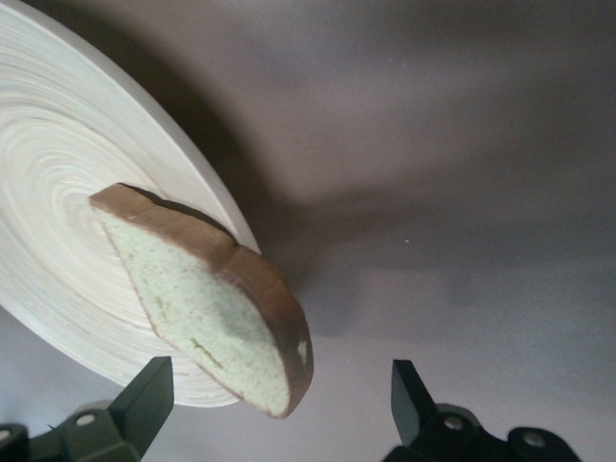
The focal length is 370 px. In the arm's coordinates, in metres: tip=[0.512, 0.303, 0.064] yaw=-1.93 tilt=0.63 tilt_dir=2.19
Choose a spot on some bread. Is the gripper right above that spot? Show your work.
Bread: at (215, 298)
Spot straight below the gripper: (292, 355)
Offset right in the picture ≈ -0.040 m
Offset up in the picture ≈ 0.018 m
Picture right, in the arm's axes = (cos(yaw), sin(yaw)) = (cos(-1.93), sin(-1.93)) = (-0.352, -0.936)
Picture up, in the arm's axes = (-sin(yaw), cos(yaw)) = (0.936, -0.352)
Move = offset right * picture right + offset up * picture up = -0.040 * (-0.352, -0.936) + 0.018 * (0.936, -0.352) = (0.031, 0.031) m
Goal = tip + move = (0.512, 0.303) + (0.031, 0.031) = (0.543, 0.334) m
Distance to move = sqrt(0.031^2 + 0.031^2) = 0.044 m
Lined up (within 0.02 m)? 0.044 >= 0.02, so no
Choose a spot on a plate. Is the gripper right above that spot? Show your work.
Plate: at (82, 130)
Spot straight below the gripper: (292, 355)
Offset right in the picture ≈ -0.142 m
Offset up in the picture ≈ 0.073 m
Picture right, in the arm's axes = (cos(yaw), sin(yaw)) = (cos(-1.93), sin(-1.93)) = (-0.352, -0.936)
Picture up, in the arm's axes = (-sin(yaw), cos(yaw)) = (0.936, -0.352)
Move = offset right * picture right + offset up * picture up = -0.142 * (-0.352, -0.936) + 0.073 * (0.936, -0.352) = (0.118, 0.107) m
Goal = tip + move = (0.512, 0.303) + (0.118, 0.107) = (0.630, 0.410) m
Distance to move = sqrt(0.118^2 + 0.107^2) = 0.159 m
Lined up (within 0.02 m)? 0.159 >= 0.02, so no
